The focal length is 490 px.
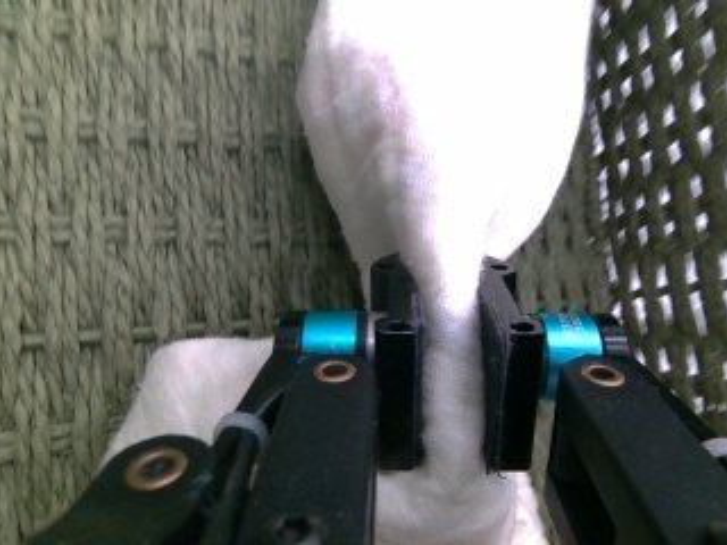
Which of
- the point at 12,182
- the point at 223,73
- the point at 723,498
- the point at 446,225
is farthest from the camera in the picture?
the point at 223,73

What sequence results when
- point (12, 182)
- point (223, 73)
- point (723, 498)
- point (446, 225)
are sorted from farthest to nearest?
point (223, 73), point (12, 182), point (446, 225), point (723, 498)

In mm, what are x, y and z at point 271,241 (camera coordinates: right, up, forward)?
(-24, 8, 129)

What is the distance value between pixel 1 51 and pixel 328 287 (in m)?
0.094

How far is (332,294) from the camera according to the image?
0.434ft

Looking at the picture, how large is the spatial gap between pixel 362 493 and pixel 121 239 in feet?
0.309

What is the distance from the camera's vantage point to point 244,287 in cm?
12.5

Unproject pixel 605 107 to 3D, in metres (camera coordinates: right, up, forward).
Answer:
(0.084, 0.057, 0.165)

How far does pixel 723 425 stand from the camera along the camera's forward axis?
129 millimetres

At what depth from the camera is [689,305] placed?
13.8 centimetres

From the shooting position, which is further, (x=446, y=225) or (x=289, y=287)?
(x=289, y=287)

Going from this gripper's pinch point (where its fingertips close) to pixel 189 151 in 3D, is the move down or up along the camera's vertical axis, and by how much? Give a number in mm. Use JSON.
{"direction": "up", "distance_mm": 37}

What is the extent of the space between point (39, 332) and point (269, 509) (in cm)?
8.7

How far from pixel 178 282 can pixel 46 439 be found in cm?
4.2

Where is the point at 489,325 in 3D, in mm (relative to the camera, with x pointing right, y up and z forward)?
(22, -9, 83)

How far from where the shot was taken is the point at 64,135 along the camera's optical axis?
0.118 meters

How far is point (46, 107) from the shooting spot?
11.7 centimetres

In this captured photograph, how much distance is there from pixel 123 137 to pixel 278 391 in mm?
84

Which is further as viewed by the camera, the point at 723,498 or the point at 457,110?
the point at 457,110

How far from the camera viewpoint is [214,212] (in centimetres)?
12.6

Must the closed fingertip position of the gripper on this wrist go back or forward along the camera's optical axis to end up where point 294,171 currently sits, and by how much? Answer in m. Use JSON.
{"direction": "forward", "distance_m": 0.023}

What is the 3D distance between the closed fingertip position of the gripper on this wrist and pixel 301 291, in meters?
0.037

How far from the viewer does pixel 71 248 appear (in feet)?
0.373

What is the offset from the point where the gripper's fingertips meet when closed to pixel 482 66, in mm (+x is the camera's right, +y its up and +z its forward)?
(13, 57, 8)

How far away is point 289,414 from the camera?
0.062m

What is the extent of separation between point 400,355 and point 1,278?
9.0 centimetres

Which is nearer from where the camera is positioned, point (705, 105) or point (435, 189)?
point (435, 189)
